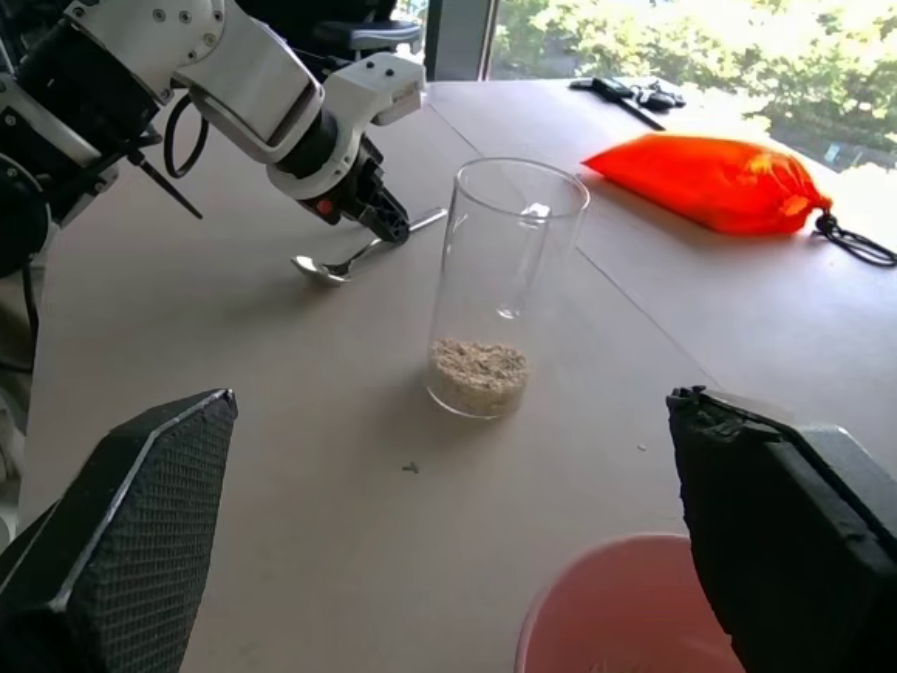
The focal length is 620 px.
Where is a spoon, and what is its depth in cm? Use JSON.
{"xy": [331, 276], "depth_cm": 43.2}
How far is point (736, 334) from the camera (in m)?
0.428
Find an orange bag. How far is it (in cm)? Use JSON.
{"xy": [736, 187], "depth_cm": 52.8}
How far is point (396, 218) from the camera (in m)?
0.459
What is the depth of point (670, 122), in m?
0.745
